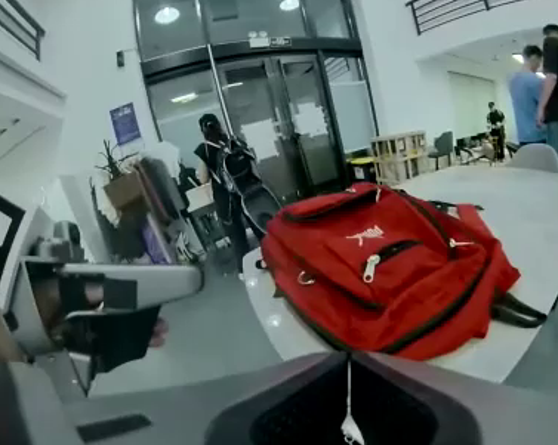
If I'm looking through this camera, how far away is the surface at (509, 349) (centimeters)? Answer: 13.8 centimeters
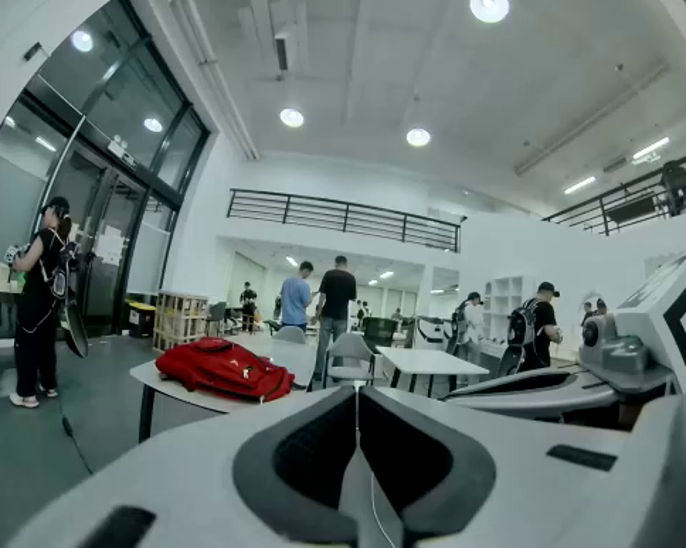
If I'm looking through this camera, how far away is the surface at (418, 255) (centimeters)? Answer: 487.3 centimeters
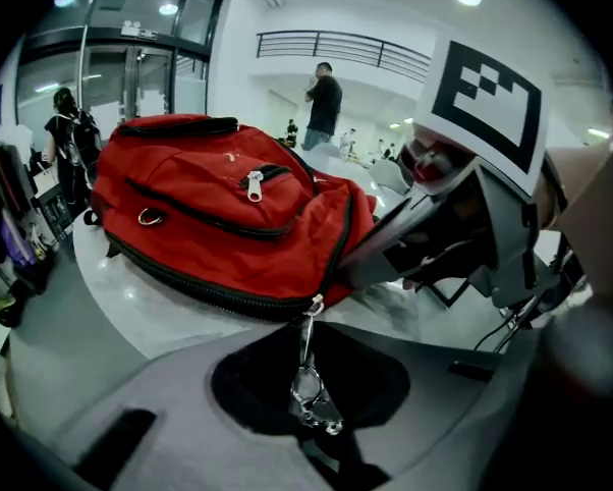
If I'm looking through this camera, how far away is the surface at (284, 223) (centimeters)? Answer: 16.3 centimeters
